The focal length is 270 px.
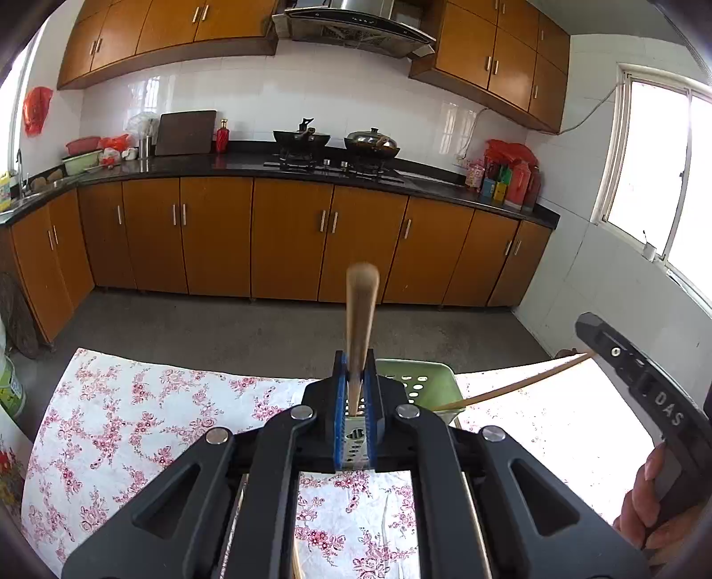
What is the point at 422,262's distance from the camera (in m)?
1.544

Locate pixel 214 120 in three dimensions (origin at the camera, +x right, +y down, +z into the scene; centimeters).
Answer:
(-88.7, -106.6, 132.5)

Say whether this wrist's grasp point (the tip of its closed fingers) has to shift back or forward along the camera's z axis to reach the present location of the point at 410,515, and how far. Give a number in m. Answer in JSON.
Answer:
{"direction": "forward", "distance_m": 0.107}

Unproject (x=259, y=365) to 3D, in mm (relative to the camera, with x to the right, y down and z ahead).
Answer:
(-440, 349, 1171)

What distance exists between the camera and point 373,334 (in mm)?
1504

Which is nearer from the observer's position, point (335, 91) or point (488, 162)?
point (335, 91)

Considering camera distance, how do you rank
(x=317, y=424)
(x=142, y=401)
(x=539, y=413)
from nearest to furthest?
(x=317, y=424)
(x=142, y=401)
(x=539, y=413)

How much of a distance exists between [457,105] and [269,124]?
132.3 cm

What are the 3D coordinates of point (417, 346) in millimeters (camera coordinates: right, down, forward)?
(344, 314, 1480)

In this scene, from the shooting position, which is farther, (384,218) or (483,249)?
(483,249)

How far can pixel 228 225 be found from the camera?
4.007ft

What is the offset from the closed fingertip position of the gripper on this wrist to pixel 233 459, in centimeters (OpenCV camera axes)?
(-3.2, 1.1, -7.2)

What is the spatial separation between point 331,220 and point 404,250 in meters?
0.438

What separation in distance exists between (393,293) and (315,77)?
4.838 feet

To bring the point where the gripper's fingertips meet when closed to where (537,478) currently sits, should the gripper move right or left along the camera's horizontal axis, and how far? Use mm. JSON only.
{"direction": "right", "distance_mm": 45}

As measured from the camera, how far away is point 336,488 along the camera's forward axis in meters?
0.259

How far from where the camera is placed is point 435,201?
135.0 cm

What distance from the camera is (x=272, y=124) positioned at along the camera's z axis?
1.466 m

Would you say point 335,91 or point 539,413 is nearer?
point 539,413

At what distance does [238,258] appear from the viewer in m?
1.329

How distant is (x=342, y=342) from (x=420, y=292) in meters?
0.591

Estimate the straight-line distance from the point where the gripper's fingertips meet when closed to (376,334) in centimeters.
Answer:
139.8

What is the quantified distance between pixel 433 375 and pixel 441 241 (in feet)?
4.374

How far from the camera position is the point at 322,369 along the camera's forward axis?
4.039ft

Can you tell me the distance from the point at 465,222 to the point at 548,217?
32.26 inches

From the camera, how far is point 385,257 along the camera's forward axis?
4.874 feet

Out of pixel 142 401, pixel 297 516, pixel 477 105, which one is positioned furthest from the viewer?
pixel 477 105
